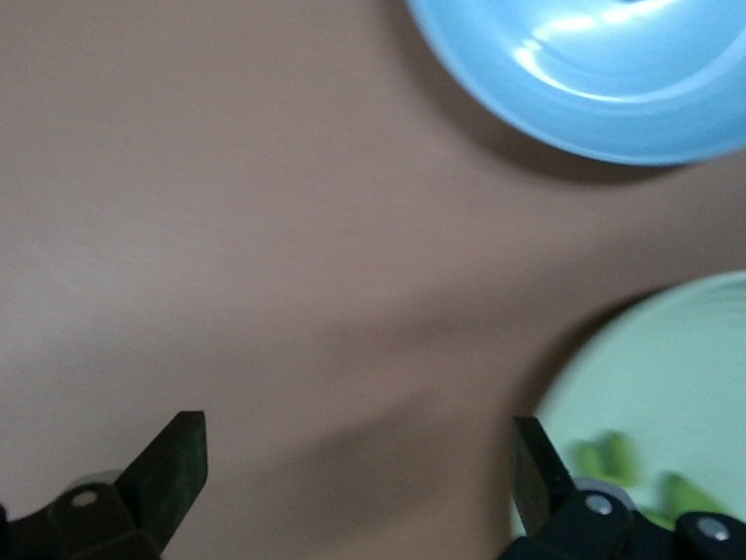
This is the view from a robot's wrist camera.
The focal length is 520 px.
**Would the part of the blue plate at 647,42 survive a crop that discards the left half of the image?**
Yes.

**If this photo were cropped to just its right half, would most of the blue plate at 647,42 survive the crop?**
Yes.

